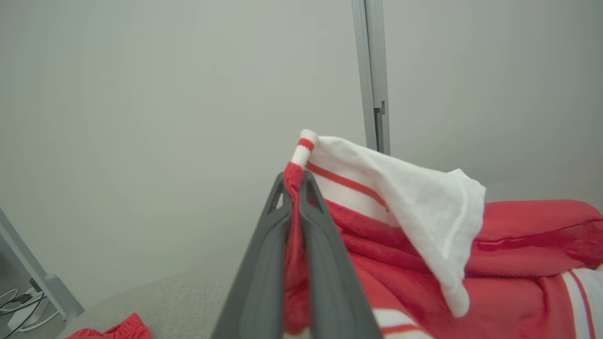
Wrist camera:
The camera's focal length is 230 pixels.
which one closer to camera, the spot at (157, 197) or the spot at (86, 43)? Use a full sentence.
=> Between the spot at (157, 197) and the spot at (86, 43), the one closer to the camera is the spot at (86, 43).
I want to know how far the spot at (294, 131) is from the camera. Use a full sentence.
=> The camera's distance to the spot at (294, 131) comes out to 581 millimetres.
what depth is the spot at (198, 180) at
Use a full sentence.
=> The spot at (198, 180) lies at roughly 590 millimetres from the camera.
